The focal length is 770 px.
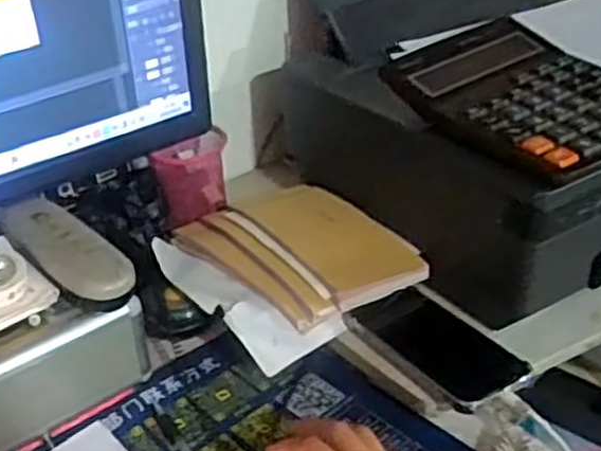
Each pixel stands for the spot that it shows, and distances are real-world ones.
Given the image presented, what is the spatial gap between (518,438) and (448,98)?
0.28m

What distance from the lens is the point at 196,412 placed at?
643 mm

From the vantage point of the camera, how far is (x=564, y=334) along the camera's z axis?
25.98 inches

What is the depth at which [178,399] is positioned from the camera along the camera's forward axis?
2.145ft

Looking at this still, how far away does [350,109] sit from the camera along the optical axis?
0.74 meters

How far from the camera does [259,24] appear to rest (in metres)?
0.90

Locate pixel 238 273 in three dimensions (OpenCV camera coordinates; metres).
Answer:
(-0.061, 0.047, 0.725)

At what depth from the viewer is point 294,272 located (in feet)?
2.31

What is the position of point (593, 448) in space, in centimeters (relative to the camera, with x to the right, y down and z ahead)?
(36.1, 28.3, 99.5)

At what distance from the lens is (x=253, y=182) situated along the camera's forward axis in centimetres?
93.2

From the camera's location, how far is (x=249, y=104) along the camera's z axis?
93.1cm

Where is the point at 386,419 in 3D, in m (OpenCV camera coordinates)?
(0.069, 0.162, 0.638)

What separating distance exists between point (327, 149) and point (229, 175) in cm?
19.5

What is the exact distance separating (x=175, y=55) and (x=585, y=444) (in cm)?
71.8

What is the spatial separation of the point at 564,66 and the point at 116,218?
42.0 cm

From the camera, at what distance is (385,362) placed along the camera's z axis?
0.65m
